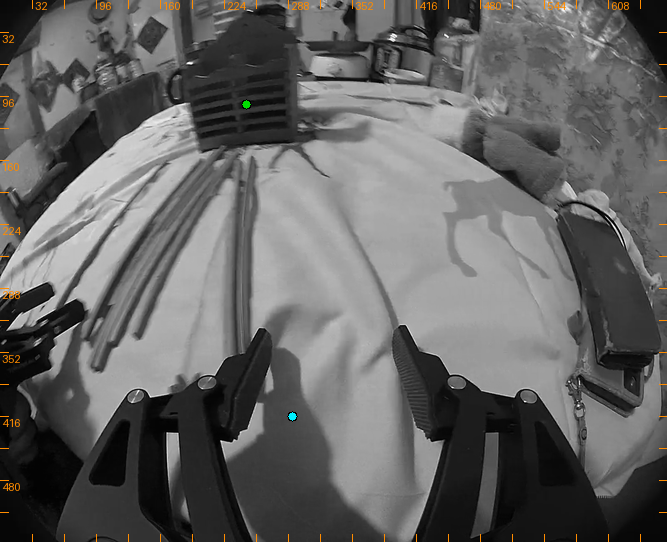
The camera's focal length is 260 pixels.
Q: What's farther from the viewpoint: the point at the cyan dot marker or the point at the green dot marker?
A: the point at the green dot marker
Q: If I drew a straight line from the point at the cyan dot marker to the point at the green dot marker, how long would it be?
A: 0.329 meters
